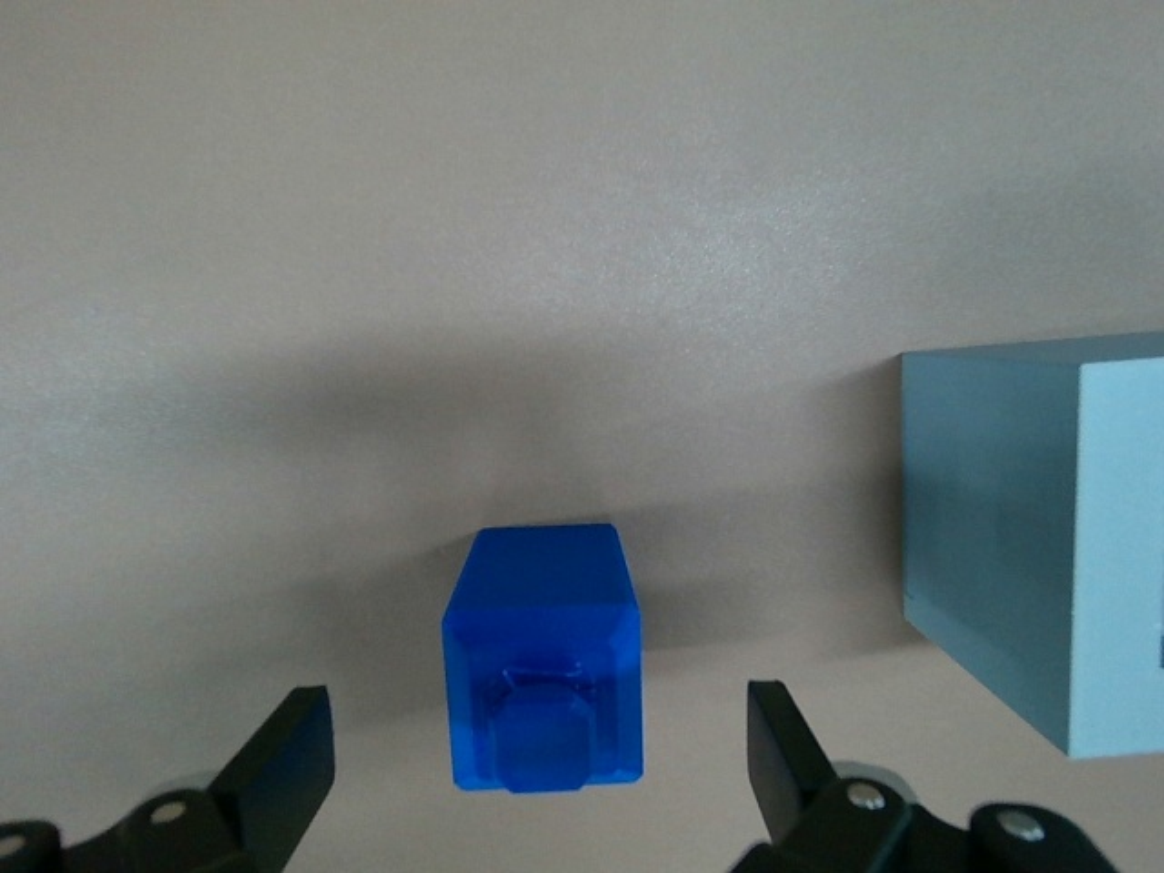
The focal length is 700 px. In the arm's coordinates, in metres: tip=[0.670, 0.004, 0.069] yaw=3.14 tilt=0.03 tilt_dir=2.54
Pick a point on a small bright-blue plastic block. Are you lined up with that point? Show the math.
Small bright-blue plastic block: at (542, 628)
Going straight down, the gripper lands at: (546, 678)
Error right in the picture ≈ -0.001 m
Error up in the picture ≈ 0.007 m
Picture right, in the arm's axes = (cos(yaw), sin(yaw)) = (cos(3.14), sin(3.14)) = (-1.000, 0.002)
Picture up, in the arm's axes = (-sin(yaw), cos(yaw)) = (-0.002, -1.000)
Move = error right × picture right + error up × picture up = -0.001 × (-1.000, 0.002) + 0.007 × (-0.002, -1.000) = (0.001, -0.007) m
New position = tip + move = (0.670, 0.004) + (0.001, -0.007) = (0.671, -0.003) m
Length of the move = √(0.001² + (-0.007)²) = 0.007 m
Lined up (within 0.02 m)? 0.007 < 0.02, so yes
